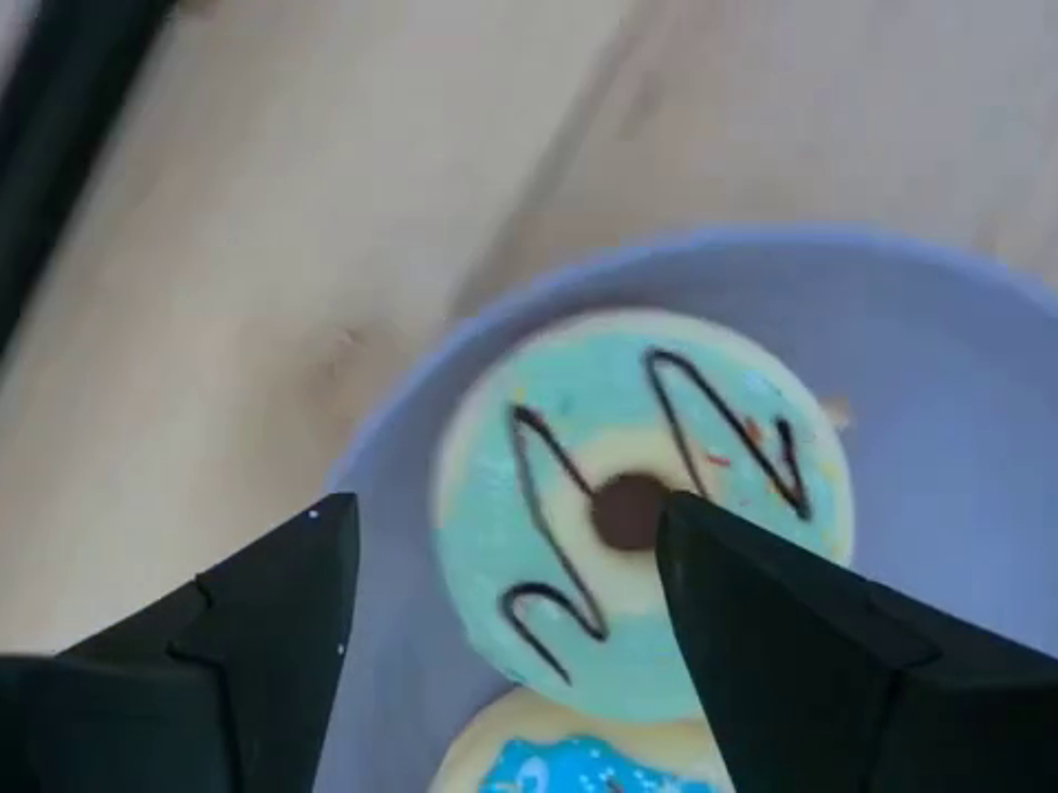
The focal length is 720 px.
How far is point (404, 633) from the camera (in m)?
0.164
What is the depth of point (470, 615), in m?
0.139
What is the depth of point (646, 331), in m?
0.130
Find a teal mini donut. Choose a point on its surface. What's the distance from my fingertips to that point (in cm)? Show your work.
Where the fingertips would meet: at (514, 533), depth ≈ 11.0 cm
Teal mini donut: at (635, 406), depth ≈ 12.9 cm
Forward = object depth - fingertip depth = 12.9 - 11.0 = 1.9 cm
Right of the fingertips ≈ 2.4 cm
Down from the fingertips ≈ -1.9 cm
Total distance = √(forward² + right² + down²) = √(1.9² + 2.4² + (-1.9)²) = 3.6 cm
